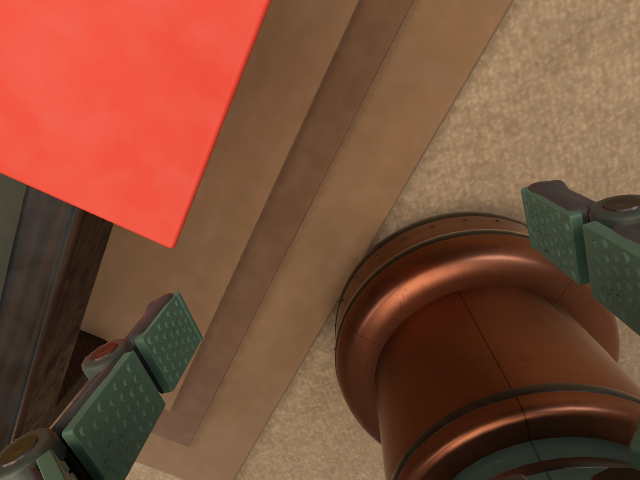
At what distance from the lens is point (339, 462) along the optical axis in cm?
111.9

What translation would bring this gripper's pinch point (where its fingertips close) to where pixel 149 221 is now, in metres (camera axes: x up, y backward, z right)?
(0.028, -0.215, -0.166)

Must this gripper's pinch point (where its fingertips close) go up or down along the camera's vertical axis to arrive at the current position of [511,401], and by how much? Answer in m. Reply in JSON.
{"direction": "down", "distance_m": 0.166}

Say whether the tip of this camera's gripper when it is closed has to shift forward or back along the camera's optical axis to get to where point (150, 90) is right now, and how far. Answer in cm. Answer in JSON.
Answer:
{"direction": "forward", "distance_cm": 17.3}

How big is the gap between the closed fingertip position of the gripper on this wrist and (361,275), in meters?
0.65

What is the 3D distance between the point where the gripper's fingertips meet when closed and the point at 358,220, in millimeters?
686

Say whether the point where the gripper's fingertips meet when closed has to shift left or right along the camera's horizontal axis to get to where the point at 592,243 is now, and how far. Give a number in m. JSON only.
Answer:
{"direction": "right", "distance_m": 0.062}

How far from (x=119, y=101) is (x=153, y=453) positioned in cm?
105.1

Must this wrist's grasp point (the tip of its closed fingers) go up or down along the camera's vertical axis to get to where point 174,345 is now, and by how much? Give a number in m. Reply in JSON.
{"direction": "down", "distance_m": 0.029}

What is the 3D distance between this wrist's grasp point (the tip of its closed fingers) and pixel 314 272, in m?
0.73

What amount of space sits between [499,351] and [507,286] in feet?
0.59

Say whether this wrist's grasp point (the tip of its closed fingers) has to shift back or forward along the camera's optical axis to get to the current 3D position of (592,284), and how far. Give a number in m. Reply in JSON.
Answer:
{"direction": "back", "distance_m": 0.047}

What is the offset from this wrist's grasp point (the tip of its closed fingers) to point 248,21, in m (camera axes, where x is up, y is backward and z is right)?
(0.177, -0.152, -0.065)

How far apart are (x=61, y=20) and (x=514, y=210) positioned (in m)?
0.79

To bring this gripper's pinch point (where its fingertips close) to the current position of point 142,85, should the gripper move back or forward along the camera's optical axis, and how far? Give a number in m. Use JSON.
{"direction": "forward", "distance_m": 0.172}

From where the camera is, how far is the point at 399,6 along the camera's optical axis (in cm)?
70.1

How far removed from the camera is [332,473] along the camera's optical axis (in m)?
1.13

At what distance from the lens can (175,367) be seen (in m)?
0.16

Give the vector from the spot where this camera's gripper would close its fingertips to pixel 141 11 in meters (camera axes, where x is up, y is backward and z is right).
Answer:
(0.185, -0.152, -0.146)

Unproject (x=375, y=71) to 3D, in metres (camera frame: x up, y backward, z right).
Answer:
(0.294, -0.740, 0.097)
